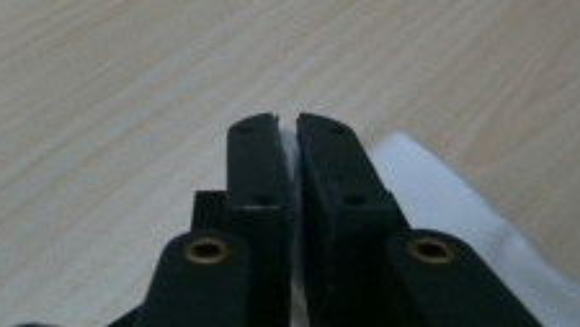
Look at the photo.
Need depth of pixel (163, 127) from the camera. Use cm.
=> 23.3 cm
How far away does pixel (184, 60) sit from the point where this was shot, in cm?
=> 25.0 cm
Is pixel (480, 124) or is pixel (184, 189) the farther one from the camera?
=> Pixel (480, 124)
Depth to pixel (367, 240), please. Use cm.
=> 7.9 cm
